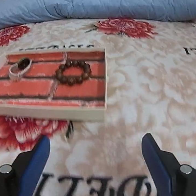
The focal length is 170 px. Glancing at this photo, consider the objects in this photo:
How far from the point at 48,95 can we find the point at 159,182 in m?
0.320

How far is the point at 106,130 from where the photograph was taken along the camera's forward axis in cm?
29.3

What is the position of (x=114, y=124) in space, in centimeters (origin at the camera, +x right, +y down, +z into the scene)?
(2.9, 4.9, 30.0)

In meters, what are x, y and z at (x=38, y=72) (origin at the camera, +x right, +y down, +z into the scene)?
(-0.162, -0.070, 0.434)

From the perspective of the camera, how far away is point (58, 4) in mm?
745

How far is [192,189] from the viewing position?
0.192ft

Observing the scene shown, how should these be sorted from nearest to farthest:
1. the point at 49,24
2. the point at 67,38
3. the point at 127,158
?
the point at 127,158 → the point at 67,38 → the point at 49,24

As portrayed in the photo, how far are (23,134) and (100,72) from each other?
0.239 metres

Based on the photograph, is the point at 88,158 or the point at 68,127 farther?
the point at 68,127

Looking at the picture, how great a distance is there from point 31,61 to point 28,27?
398 mm

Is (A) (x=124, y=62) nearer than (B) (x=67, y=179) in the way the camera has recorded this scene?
No

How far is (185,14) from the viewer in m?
0.685

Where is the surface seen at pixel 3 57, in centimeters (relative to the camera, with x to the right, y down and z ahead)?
(-30.4, -12.7, 46.7)

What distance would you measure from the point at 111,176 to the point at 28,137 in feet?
0.533

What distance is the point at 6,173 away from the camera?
0.069 meters

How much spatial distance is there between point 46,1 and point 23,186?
907 millimetres

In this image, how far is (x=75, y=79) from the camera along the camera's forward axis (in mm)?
384

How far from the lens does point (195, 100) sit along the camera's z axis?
1.066 ft

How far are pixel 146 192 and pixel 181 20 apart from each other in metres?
0.836

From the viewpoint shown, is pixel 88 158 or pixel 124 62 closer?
pixel 88 158

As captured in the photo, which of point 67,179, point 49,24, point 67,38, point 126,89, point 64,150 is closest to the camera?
point 67,179

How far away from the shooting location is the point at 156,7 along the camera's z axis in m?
0.700

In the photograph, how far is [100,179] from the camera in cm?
22.4
